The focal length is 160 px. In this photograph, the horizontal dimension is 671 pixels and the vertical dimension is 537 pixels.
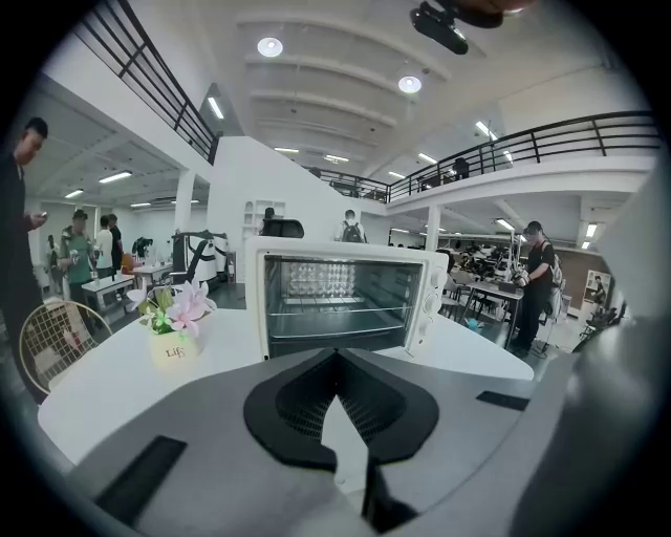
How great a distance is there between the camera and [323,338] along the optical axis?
31.6 cm

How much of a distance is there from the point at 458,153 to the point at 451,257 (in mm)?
2953

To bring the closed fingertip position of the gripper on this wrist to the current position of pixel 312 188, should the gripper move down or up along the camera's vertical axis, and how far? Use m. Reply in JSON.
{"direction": "up", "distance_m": 2.153}

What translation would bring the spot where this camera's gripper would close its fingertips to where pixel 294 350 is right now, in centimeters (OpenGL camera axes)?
(-9.5, -11.4, -19.0)

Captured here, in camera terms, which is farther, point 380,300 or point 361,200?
point 361,200

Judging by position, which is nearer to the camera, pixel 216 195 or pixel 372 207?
pixel 216 195

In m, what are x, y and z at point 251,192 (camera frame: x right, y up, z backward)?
(-2.050, 1.864, -3.329)

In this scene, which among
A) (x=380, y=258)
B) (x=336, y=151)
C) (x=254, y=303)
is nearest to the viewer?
(x=254, y=303)

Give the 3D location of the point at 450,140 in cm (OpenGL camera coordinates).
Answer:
(441.4, 504.1, -430.7)

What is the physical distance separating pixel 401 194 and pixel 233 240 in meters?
5.753

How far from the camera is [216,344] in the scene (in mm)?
342

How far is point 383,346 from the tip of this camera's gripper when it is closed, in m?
0.314

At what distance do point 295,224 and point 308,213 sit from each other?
2.957 metres

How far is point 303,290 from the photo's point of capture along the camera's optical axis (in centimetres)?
52.1

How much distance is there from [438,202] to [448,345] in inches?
177.94

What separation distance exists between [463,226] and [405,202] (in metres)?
3.126

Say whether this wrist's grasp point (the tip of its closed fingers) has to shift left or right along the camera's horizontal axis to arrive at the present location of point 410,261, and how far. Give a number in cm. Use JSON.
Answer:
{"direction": "right", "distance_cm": 14.6}

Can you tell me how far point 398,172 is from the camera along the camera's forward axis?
24.818 ft

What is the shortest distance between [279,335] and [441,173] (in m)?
5.466

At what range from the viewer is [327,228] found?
163.96 inches

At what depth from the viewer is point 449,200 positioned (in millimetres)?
3335

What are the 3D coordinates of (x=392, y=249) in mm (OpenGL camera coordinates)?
(107, 40, -292)

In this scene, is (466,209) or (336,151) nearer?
(466,209)

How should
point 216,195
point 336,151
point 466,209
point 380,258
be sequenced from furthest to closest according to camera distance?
point 336,151
point 466,209
point 216,195
point 380,258

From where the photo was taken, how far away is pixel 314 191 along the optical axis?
3.820 m

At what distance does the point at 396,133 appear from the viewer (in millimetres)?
5046

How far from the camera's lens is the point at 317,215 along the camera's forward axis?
397.1cm
